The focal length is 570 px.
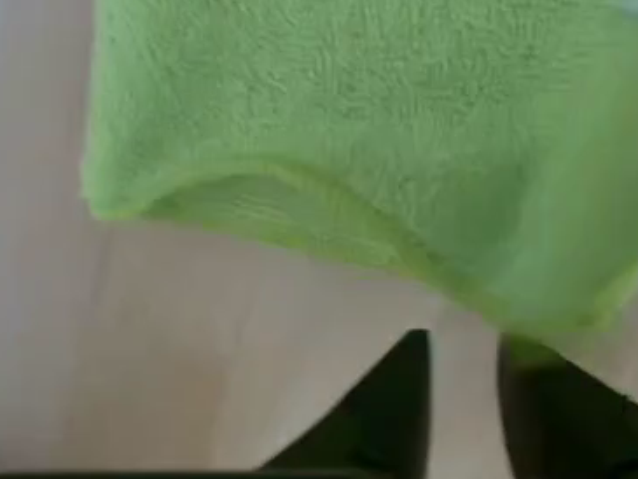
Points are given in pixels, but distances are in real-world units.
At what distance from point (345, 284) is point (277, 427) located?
0.05 metres

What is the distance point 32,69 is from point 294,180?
8.1 centimetres

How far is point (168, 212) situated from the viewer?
155 mm

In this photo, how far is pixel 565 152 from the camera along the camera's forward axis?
0.12 meters

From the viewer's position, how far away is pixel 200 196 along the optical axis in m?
0.15

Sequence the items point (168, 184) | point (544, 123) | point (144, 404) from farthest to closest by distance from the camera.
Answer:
point (144, 404), point (168, 184), point (544, 123)

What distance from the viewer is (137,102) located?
14.8 cm

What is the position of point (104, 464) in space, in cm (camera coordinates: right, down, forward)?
(-6.7, 7.2, 18.8)

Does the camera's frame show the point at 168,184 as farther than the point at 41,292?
No

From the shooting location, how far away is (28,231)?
0.18 meters

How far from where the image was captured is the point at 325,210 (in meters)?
0.14

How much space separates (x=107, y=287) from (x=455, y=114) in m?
0.11

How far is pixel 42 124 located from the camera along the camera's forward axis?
6.62 inches

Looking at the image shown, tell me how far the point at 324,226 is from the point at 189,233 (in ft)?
0.13

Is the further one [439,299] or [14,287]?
[14,287]

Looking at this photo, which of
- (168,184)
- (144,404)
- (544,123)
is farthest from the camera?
(144,404)

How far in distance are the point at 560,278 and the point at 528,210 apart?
0.70 inches

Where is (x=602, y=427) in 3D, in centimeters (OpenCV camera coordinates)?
(3.3, 2.2, 6.2)

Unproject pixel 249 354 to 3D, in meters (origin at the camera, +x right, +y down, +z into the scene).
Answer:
(-0.019, 0.032, 0.161)

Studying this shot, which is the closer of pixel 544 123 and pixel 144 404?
pixel 544 123

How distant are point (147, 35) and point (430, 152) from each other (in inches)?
2.89

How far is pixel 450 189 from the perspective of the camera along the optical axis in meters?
0.13

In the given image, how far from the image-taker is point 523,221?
0.13 metres
